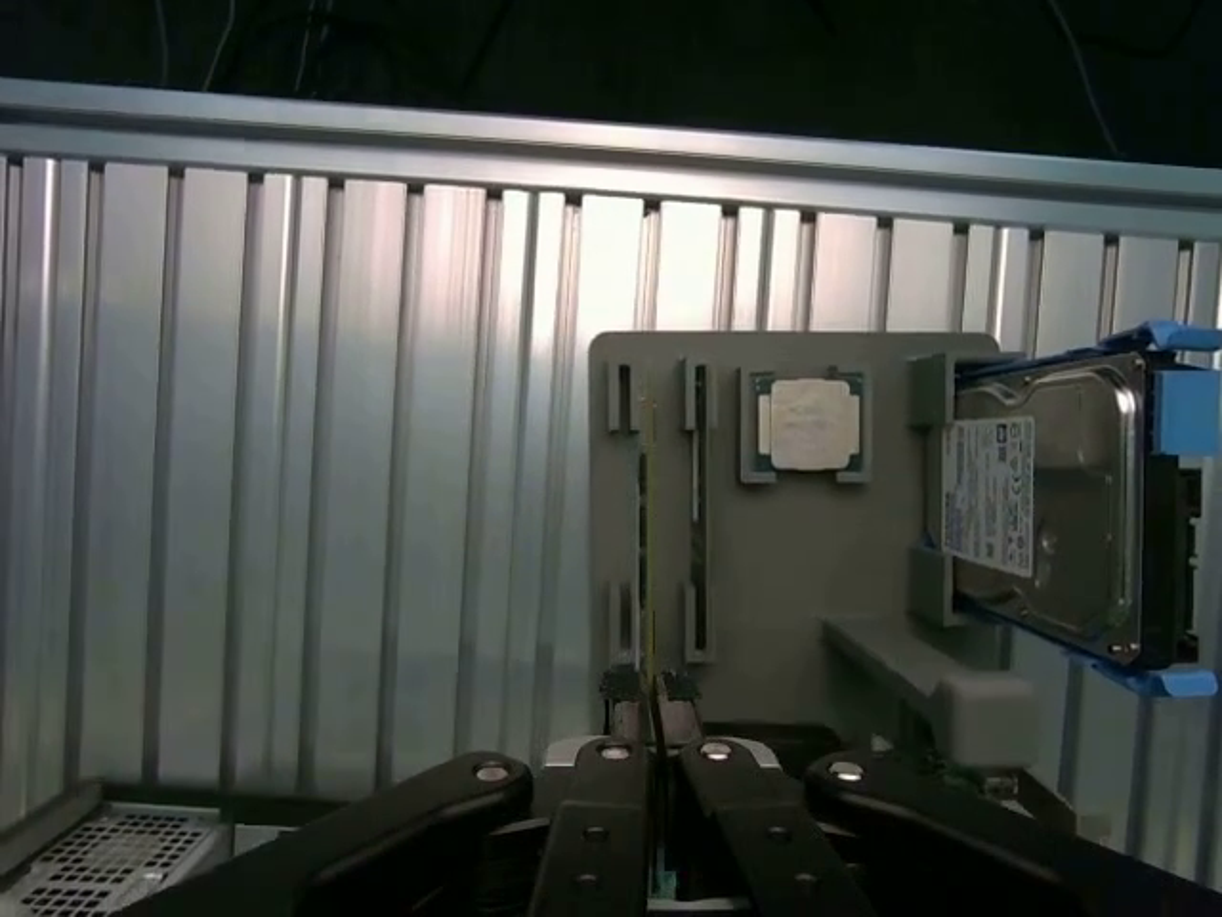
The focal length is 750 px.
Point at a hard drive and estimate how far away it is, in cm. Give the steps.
Pixel: (1066, 511)
Endpoints: (1068, 645), (1074, 356)
Apparent span = sqrt((1074 - 1068)**2 + (645 - 356)**2) = 289 px
True span ~ 10.3 cm
Depth = focal length * true span / apparent span = 750 * 10.3 / 289 = 26.7 cm
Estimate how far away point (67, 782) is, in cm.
37.6
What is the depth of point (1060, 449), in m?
0.266
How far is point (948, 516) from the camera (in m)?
0.350
